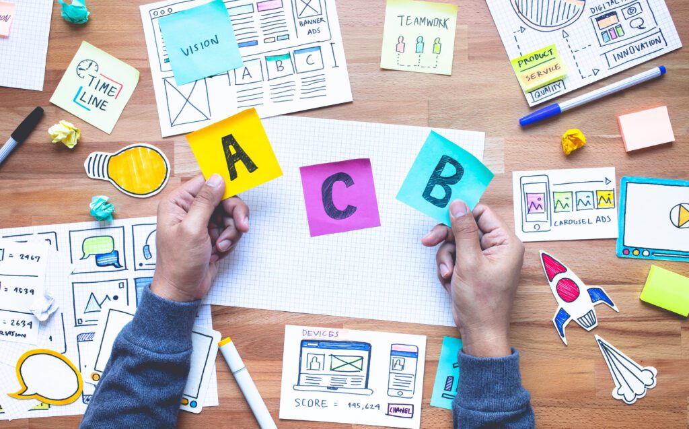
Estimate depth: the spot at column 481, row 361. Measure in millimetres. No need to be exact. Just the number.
695
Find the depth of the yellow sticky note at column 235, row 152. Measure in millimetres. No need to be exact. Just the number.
698
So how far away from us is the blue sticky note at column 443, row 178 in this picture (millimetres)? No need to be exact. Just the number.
706
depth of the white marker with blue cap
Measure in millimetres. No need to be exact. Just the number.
727
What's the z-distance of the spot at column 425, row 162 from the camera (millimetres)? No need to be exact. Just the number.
706
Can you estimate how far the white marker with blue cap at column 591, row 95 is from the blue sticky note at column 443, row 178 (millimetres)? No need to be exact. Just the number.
181
